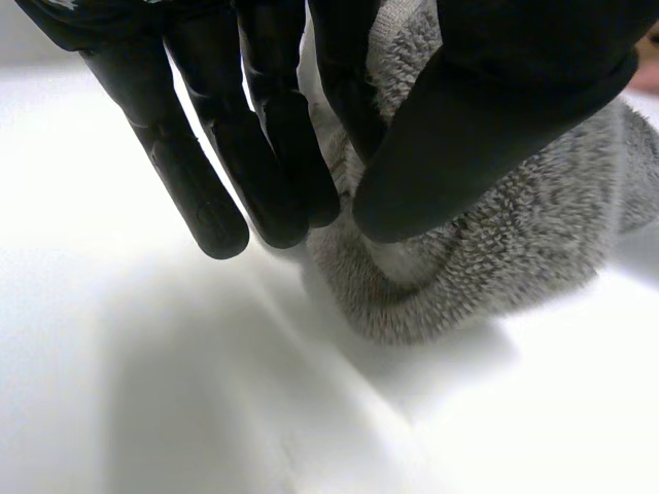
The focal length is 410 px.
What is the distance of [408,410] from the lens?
0.995ft
